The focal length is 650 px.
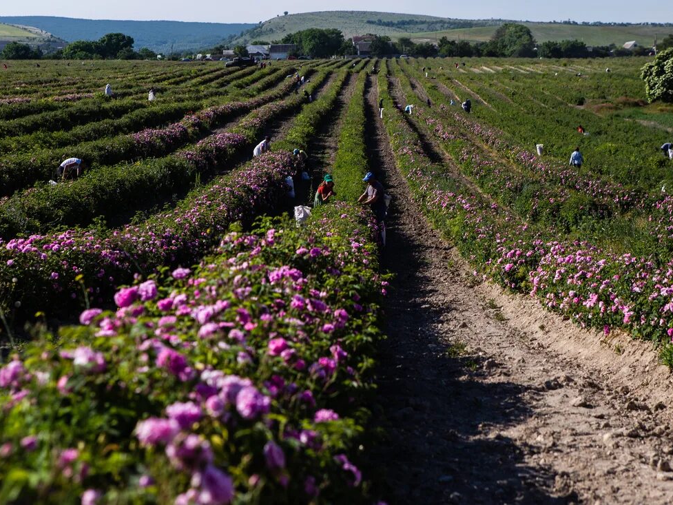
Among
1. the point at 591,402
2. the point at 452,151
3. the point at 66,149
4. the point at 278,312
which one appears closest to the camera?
the point at 278,312

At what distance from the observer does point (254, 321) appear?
4327 mm

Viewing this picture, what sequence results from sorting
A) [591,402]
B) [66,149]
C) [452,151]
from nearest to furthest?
[591,402] → [66,149] → [452,151]

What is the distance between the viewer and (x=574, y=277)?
9.42 meters

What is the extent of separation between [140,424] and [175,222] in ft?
31.5

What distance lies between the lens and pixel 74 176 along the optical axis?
19009 mm

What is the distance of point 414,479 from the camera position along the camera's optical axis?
5.28 metres

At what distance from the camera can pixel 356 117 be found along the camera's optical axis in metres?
36.6

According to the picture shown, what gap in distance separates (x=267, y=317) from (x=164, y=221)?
27.5ft

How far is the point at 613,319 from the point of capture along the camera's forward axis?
8494 mm

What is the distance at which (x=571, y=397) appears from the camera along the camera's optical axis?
7137 millimetres

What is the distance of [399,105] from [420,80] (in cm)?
2426

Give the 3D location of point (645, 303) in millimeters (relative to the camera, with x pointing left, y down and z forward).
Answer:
(-3798, 626, 7988)

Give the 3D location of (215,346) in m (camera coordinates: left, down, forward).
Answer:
(0.66, 0.51, 3.52)

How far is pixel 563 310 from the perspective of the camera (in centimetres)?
952

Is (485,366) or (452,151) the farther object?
(452,151)

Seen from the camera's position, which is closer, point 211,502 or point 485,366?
point 211,502

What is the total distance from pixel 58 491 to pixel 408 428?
416 centimetres

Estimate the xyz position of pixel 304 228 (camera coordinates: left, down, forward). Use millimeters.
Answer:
(391, -291, 7813)

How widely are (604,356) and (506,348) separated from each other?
124cm

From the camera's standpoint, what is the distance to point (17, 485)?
7.87 ft

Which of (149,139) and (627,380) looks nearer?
(627,380)

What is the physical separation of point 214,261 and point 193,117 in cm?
2785
